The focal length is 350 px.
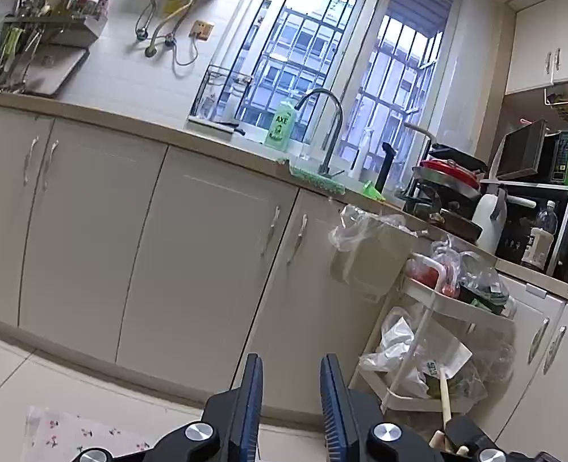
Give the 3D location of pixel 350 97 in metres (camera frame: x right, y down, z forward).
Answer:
(0.316, -0.651, 1.596)

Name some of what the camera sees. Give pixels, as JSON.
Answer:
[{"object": "window", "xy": [336, 60]}]

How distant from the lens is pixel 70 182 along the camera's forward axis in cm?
84.2

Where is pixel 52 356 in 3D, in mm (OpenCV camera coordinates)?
(-766, 383, 915)

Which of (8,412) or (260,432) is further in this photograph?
(260,432)

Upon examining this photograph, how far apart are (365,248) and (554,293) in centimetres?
60.4

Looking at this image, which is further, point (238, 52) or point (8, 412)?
point (238, 52)

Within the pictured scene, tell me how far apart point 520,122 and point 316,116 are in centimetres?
103.7

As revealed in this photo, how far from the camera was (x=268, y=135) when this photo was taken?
148.1 cm

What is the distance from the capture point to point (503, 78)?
1496 millimetres

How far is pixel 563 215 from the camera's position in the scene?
995mm

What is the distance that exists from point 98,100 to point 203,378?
120.0 cm

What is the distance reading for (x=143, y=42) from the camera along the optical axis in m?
1.296

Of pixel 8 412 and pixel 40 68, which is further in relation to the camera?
pixel 40 68

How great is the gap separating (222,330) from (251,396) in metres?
0.920

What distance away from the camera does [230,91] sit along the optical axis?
1.468m

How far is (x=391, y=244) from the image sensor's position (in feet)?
2.817

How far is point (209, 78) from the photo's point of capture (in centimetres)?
140.4
